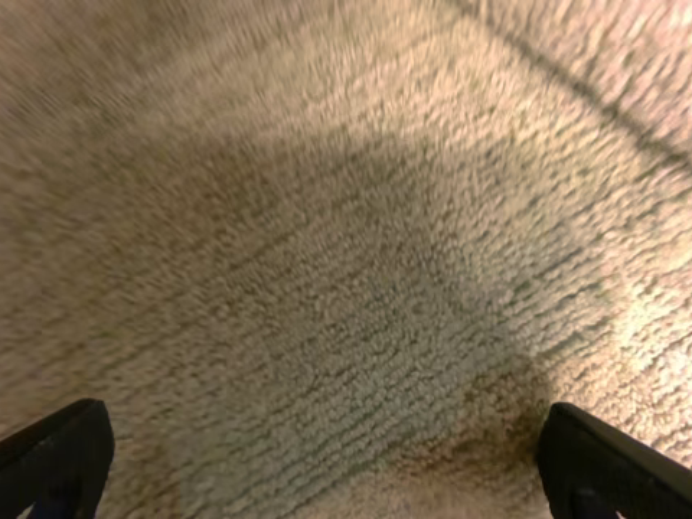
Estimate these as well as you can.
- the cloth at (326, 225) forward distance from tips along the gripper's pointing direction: 26 mm
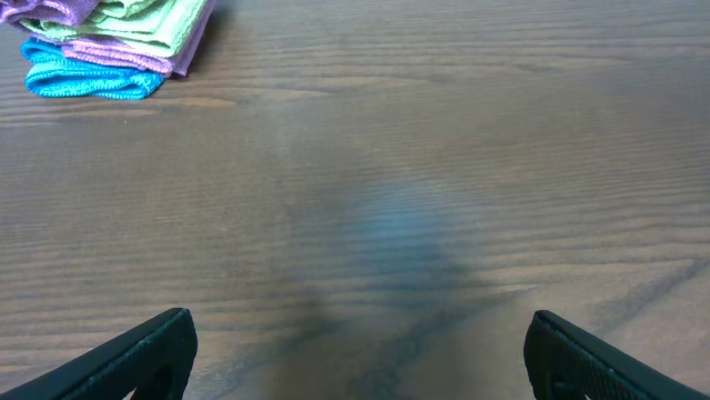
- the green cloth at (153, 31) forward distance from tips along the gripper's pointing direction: 212 mm
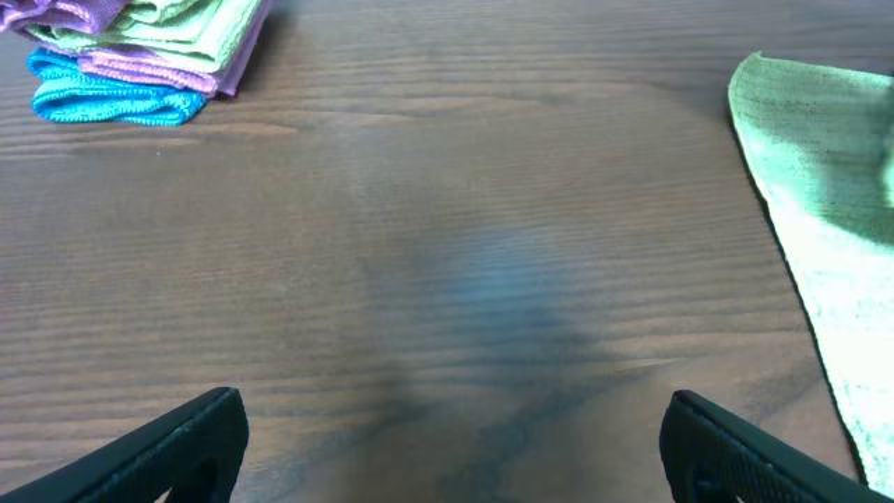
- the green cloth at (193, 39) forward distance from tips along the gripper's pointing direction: 212 mm
